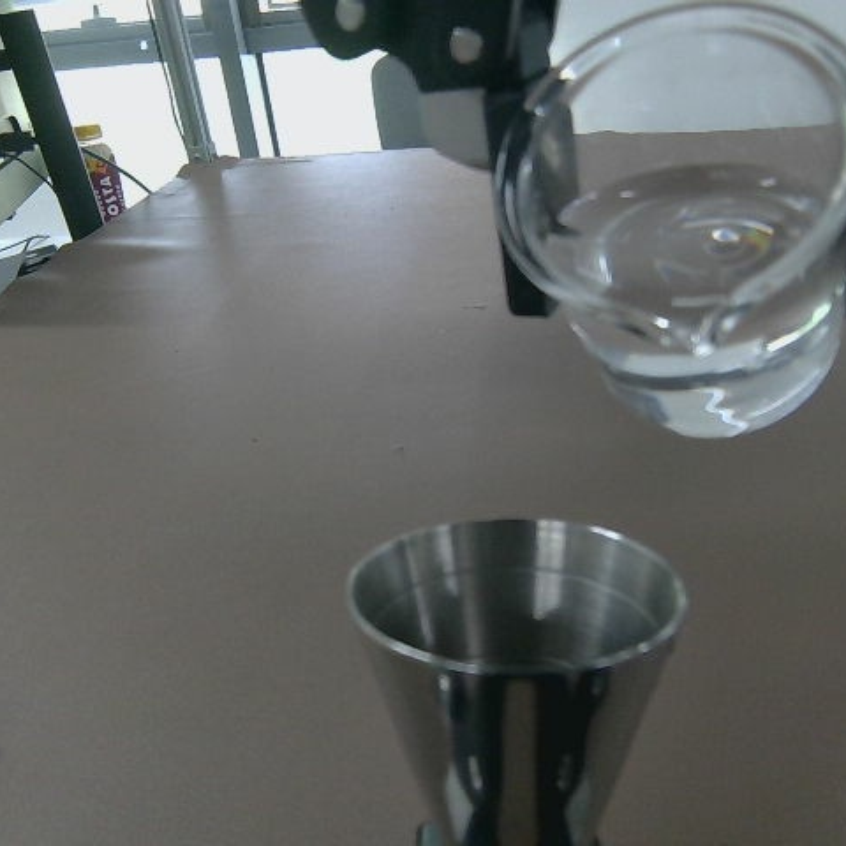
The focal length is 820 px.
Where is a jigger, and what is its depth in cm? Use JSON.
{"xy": [519, 635], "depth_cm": 13.6}
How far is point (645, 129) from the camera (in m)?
0.12
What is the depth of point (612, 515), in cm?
41.6
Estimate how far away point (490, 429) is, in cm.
49.9
